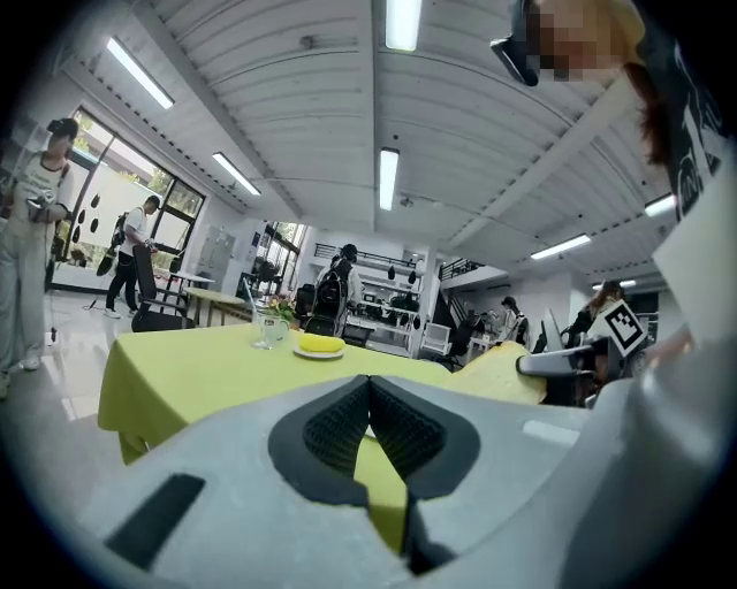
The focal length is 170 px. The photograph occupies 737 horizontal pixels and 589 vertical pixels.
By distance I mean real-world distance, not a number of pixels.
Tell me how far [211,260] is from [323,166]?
3261 mm

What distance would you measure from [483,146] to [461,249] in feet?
9.036

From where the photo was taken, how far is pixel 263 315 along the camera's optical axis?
16.58 inches

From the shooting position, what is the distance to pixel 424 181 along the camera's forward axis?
7.421ft

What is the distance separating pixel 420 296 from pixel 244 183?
4.057 m

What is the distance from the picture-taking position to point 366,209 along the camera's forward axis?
11.225 ft

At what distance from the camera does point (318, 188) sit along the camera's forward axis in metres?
2.937

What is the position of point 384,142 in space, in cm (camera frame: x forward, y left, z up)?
(173.0, -19.6, 181.6)

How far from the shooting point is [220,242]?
10.752 ft

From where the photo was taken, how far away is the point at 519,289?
423.3cm

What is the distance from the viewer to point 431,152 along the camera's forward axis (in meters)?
1.717

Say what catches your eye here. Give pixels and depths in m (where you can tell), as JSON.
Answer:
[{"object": "glass", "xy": [268, 329]}, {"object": "yellow banana", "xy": [320, 344], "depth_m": 0.521}]

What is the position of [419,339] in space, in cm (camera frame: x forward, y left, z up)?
(354.3, -110.3, -104.8)

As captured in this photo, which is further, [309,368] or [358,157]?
[358,157]

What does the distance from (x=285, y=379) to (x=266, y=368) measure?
5.4 centimetres

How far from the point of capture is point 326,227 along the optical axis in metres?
4.117

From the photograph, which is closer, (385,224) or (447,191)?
(447,191)

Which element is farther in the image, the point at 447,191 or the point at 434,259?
the point at 434,259
